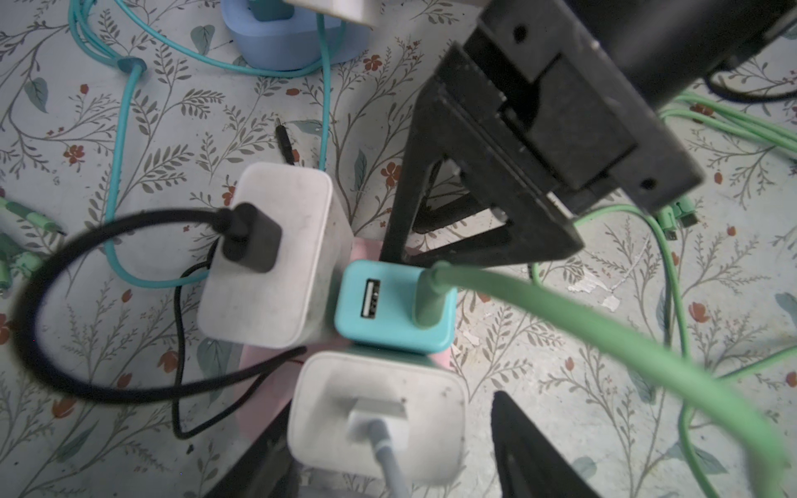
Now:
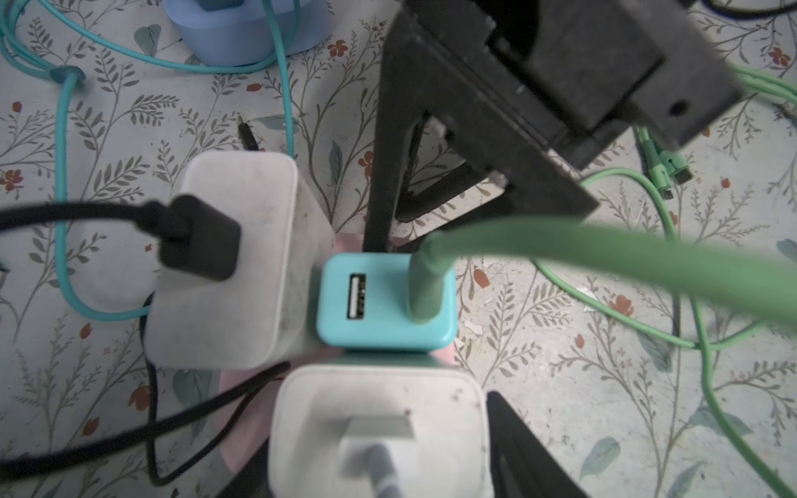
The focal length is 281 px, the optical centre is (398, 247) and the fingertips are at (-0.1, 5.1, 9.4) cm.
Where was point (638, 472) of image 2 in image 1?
[610, 493]
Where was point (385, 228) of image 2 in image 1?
[401, 240]
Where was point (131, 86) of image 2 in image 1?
[184, 80]
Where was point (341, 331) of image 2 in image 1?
[354, 326]
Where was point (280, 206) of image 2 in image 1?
[315, 215]
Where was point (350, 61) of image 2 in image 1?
[382, 76]
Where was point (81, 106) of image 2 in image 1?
[139, 93]
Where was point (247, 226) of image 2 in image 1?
[287, 230]
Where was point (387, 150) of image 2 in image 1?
[411, 177]
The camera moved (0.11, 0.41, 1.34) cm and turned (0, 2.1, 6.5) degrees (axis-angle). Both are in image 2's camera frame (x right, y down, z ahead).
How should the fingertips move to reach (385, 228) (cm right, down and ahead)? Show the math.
Same point in image 1: (401, 240)
Lens distortion: small
Without the rotation = (401, 240) rotated by (0, -2.1, -6.5) degrees = (390, 240)
Parallax in y = 240 - 228 = 12 px
Pixels from centre = 240 - 247 = -7 px
Depth = (focal length * move down - pixels from centre * move ahead) / parallax = (281 * 0.41 - (-7) * 1.34) / 12 = (115.21 - (-9.38)) / 12 = 124.59 / 12 = 10.4 cm
Right of the camera = (x - centre x) * depth / focal length = (385 - 398) * 10.4 / 281 = -0.5 cm
Down from the camera = (y - centre y) * depth / focal length = (228 - 247) * 10.4 / 281 = -0.7 cm
From the fingertips = (right, down, depth) - fingertips = (-0.5, -0.7, 10.4) - (-0.1, 5.1, 9.4) = (-0.4, -5.8, 1.0) cm
Between the fingers? no
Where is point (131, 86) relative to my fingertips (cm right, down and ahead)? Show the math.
Same point in image 1: (184, 80)
Lens distortion: small, but non-square pixels can throw off triangulation
Depth by eye ~ 18.8 cm
Right of the camera ~ -18.0 cm
Down from the camera ~ -10.1 cm
From the fingertips = (right, down, depth) - fingertips = (-18.0, -10.1, 18.8) - (-0.1, 5.1, 9.4) = (-17.9, -15.2, 9.4) cm
Between the fingers? no
